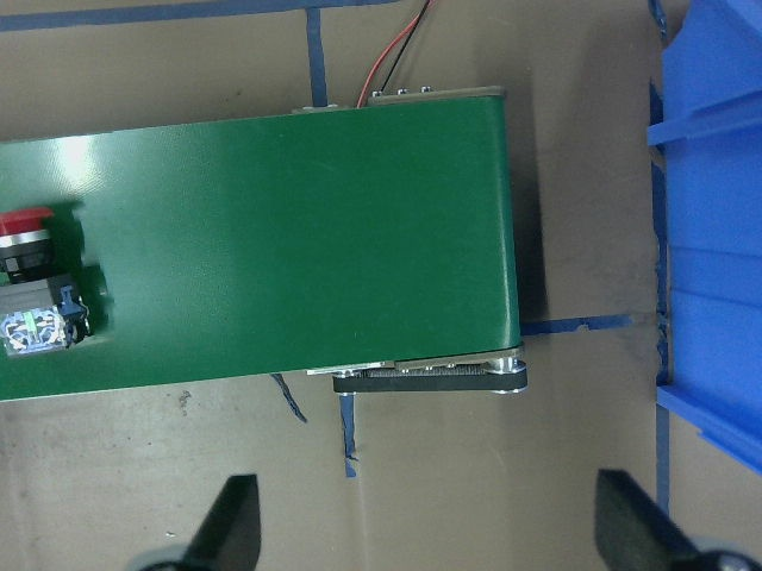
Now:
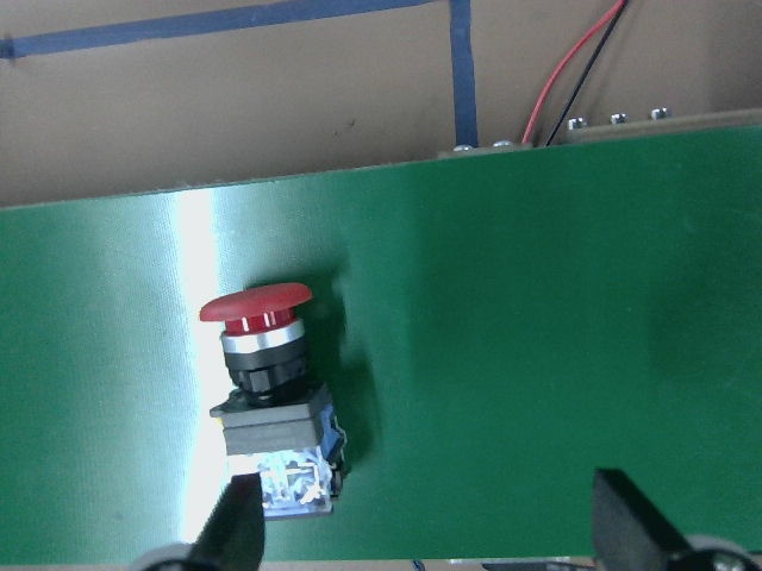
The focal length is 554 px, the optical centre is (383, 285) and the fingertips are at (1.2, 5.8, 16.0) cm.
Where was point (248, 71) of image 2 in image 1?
[159, 52]
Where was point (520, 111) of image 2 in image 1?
[356, 86]
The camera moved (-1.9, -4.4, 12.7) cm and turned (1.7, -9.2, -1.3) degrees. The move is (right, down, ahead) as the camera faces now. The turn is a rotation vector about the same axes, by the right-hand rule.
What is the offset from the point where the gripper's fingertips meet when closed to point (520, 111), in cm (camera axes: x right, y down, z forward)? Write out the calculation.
Same point in image 1: (356, 86)
Lens distortion: small
Without the rotation = (356, 86) rotated by (-1.7, 9.2, 1.3) degrees = (449, 104)
Disparity in x = 449 − 520 = -71 px
Pixels from centre = 449 − 383 = 66 px
Depth = (focal length × move right − pixels from centre × move ahead) ÷ disparity = (554 × (-1.9) − 66 × 12.7) ÷ (-71) = (-1052.6 − 838.2) ÷ (-71) = -1890.8 ÷ (-71) = 26.6 cm
Right of the camera = (x − centre x) × depth ÷ focal length = (520 − 383) × 26.6 ÷ 554 = 6.6 cm
Down from the camera = (y − centre y) × depth ÷ focal length = (111 − 285) × 26.6 ÷ 554 = -8.4 cm
From the fingertips = (right, down, depth) − fingertips = (6.6, -8.4, 26.6) − (1.2, 5.8, 16.0) = (5.4, -14.2, 10.6) cm
If I closed now, would that point be between the fingertips? no
